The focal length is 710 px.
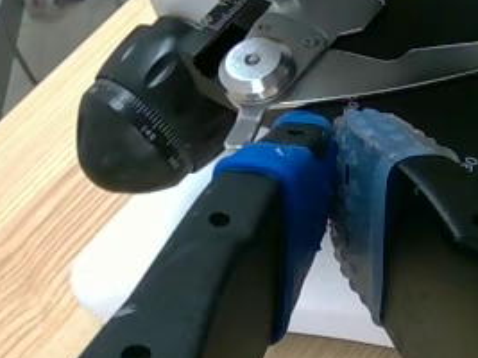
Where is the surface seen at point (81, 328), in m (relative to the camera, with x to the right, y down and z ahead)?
(-0.079, 0.075, 0.363)

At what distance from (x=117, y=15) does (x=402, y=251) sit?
1.390 ft

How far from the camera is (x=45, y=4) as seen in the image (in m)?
1.616

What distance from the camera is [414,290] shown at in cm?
10.2

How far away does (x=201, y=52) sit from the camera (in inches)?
7.01

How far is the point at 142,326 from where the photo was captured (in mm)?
73

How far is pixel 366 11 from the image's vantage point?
166 millimetres

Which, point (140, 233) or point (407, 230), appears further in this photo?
point (140, 233)

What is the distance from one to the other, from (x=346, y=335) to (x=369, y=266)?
0.188 meters

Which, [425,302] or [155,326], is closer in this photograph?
[155,326]

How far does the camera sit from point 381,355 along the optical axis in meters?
0.312

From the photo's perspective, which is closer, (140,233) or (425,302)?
(425,302)

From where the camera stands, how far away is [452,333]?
0.092 m

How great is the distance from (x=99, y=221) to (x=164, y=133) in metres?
0.174

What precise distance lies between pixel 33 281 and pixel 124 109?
18.6 cm

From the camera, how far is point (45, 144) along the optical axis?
44.3cm

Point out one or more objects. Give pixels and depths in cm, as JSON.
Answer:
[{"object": "stage clip", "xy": [444, 58], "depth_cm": 15.3}]

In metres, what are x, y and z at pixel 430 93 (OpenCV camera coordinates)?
(0.042, -0.019, 0.152)
